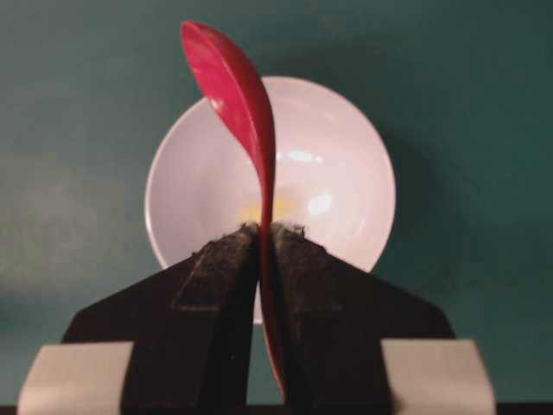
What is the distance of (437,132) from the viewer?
40.6 centimetres

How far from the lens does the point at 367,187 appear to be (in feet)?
1.20

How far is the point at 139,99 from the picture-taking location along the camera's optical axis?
44.2cm

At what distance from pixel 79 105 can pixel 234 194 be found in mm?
153

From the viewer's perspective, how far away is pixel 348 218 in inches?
14.95

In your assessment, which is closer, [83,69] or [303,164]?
[303,164]

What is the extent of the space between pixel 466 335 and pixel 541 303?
0.05 m

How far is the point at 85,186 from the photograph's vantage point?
0.43m

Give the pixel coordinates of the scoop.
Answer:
(231,86)

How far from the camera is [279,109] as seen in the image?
1.255 ft

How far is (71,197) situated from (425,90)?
28.0 centimetres

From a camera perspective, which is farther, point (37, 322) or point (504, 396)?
point (37, 322)

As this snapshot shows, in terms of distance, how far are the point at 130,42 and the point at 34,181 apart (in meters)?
0.13

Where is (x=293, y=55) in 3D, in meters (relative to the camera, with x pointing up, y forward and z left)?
(0.123, 0.432, -0.016)

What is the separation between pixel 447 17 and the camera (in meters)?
0.42

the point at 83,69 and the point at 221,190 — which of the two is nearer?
the point at 221,190

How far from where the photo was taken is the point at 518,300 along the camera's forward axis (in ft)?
1.24

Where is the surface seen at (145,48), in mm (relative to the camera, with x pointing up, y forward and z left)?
(134, 450, 102)
